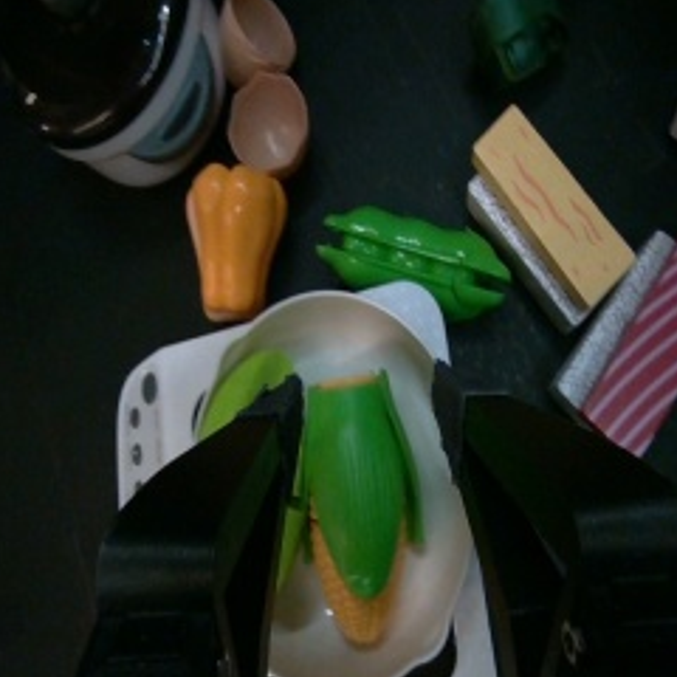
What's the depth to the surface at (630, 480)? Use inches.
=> 3.0
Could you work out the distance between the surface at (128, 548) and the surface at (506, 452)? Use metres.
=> 0.074
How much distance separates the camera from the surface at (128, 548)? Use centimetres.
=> 7.1
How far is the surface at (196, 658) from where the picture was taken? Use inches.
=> 2.6
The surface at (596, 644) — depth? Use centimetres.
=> 6.6
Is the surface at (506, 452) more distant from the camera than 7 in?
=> No
